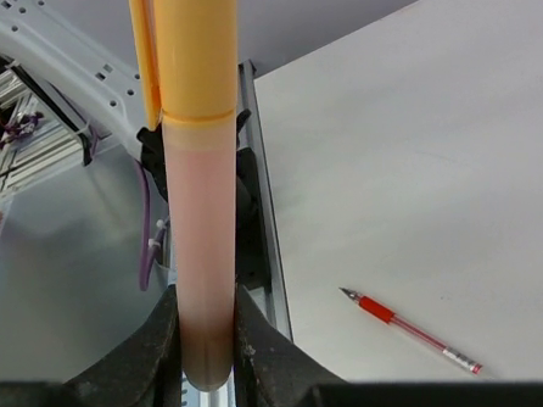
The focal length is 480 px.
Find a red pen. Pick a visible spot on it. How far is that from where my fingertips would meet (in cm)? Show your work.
Where the fingertips would meet: at (208, 298), depth: about 14.9 cm
Red pen: at (371, 306), depth: about 38.2 cm
Forward = object depth - fingertip depth = 38.2 - 14.9 = 23.3 cm
Right of the fingertips: about 12.9 cm
Down from the fingertips: about 4.0 cm
Distance = sqrt(forward^2 + right^2 + down^2) = sqrt(23.3^2 + 12.9^2 + 4.0^2) = 26.9 cm
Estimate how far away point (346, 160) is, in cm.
50.2
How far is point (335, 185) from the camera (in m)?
0.489
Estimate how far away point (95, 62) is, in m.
0.419
